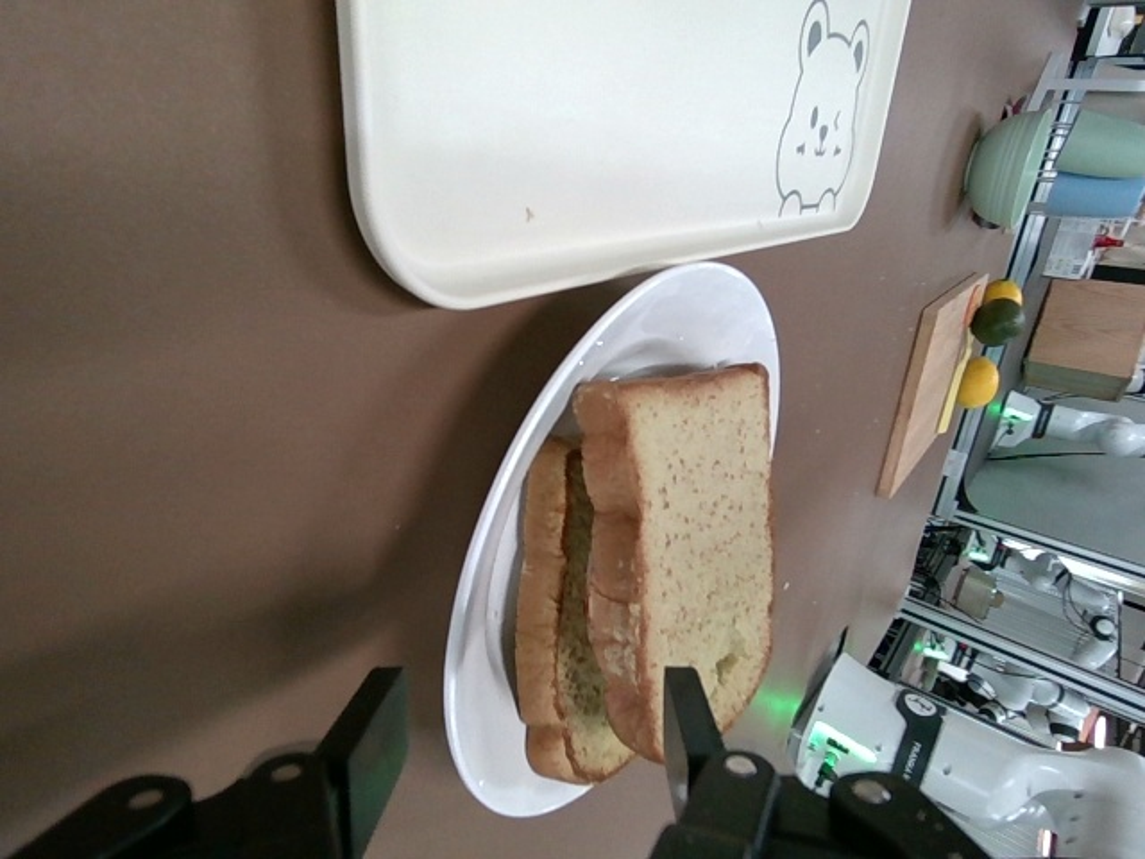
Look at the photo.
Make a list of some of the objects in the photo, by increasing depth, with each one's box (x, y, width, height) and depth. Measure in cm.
- white bear tray: [338, 0, 571, 308]; 19.1 cm
- bread slice: [574, 365, 199, 396]; 23.3 cm
- bread slice: [515, 438, 120, 346]; 24.4 cm
- white oval plate: [444, 263, 336, 555]; 26.5 cm
- light green bowl: [964, 111, 88, 118]; 69.7 cm
- wooden cutting board: [877, 274, 111, 224]; 81.7 cm
- green avocado: [970, 299, 55, 46]; 93.6 cm
- blue cup: [1045, 172, 100, 46]; 94.6 cm
- yellow lemon: [982, 279, 41, 25]; 98.1 cm
- yellow lemon: [957, 356, 43, 52]; 102.9 cm

